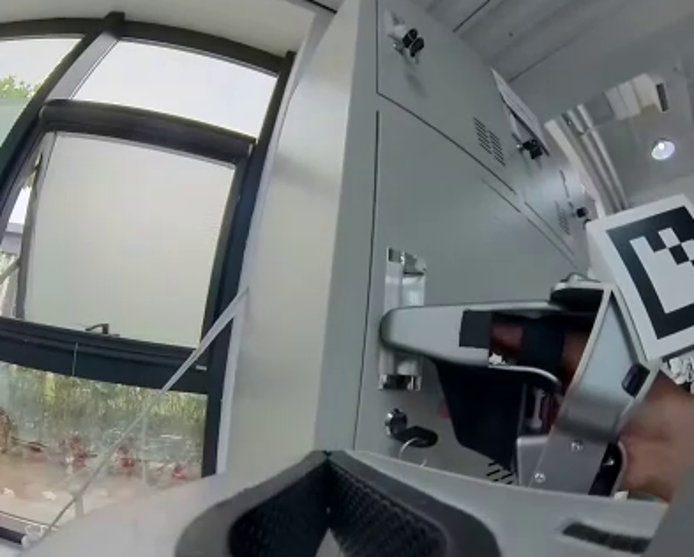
- farther item, the surface at [140, 297] vs the surface at [380, 266]: surface at [140, 297]
- far object the surface at [175, 421] vs the surface at [203, 179]: surface at [203, 179]
- the surface at [117, 294] distance from viewpoint (centimetres): 70.6
- distance camera to the surface at [168, 129] (centimetres): 81.5
- the surface at [435, 278] range from camera (centimetres): 22.9
